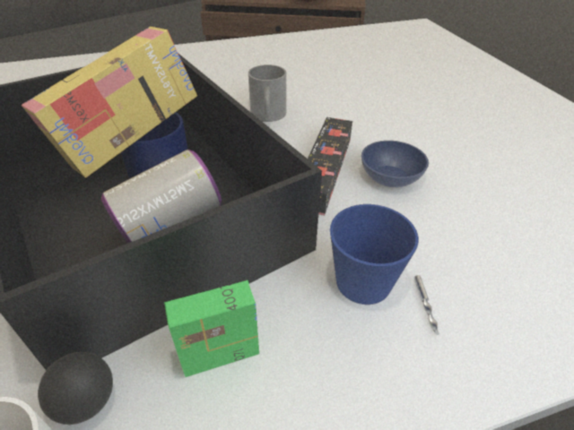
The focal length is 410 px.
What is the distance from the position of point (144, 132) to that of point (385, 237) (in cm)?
32.1

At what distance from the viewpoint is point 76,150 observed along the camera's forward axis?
1.535 feet

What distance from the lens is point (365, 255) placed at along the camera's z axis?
1.587 ft

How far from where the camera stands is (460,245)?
0.515 m

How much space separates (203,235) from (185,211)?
0.243 ft

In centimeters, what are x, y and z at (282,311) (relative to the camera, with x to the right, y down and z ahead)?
(-0.4, 10.3, 44.1)

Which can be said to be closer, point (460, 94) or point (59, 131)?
point (59, 131)

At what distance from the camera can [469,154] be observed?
26.08 inches

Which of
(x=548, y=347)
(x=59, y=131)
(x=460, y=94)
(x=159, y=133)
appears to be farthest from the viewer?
(x=460, y=94)

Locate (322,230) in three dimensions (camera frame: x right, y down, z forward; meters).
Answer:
(0.045, 0.020, 0.532)

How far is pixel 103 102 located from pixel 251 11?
1.766 m

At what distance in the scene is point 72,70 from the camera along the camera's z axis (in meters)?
0.604

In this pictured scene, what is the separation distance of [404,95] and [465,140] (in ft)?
0.577

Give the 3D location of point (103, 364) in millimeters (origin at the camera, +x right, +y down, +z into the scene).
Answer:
(-156, 127, 353)

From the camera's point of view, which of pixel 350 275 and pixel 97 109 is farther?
pixel 97 109

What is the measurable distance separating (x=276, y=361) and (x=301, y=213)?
0.153 m

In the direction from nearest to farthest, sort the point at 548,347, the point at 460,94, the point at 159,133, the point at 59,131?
the point at 548,347
the point at 59,131
the point at 159,133
the point at 460,94

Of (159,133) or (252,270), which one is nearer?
(252,270)

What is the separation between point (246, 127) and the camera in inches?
20.69

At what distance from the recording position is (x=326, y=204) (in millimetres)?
540

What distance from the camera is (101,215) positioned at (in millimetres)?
546

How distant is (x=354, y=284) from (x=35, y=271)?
1.184ft

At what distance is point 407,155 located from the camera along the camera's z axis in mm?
623
